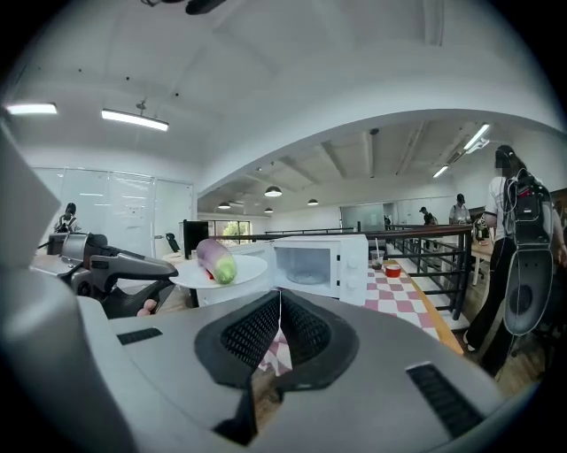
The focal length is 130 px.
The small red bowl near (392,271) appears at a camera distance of 63 cm.
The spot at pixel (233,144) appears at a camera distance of 234 cm.
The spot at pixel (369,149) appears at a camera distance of 325 cm.
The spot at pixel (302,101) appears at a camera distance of 150 cm.
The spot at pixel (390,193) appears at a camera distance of 435 cm.
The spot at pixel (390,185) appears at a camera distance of 432 cm.
